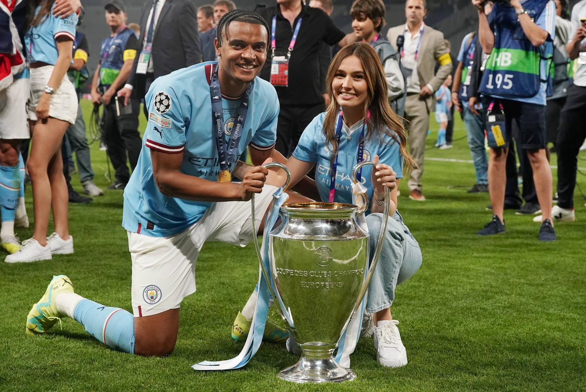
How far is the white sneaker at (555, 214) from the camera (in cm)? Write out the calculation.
Edges: (533, 218), (575, 216)
True size across the line of sight ≈ 33.1 cm
Size in the image = sqrt((575 - 533)^2 + (218 - 216)^2) = 42 px
Focal length ≈ 710 px
Distance = focal length * true size / size in the image = 710 * 33.1 / 42 = 559.5 cm
